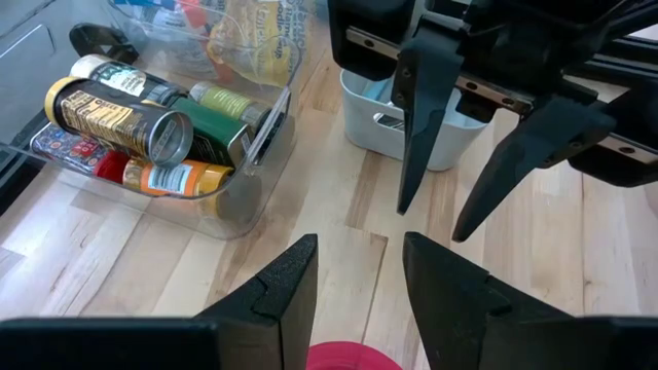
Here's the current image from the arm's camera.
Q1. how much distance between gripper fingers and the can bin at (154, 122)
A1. 21.5 cm

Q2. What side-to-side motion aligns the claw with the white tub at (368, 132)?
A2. 2.5 cm to the right

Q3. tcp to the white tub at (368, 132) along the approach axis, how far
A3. 22.9 cm

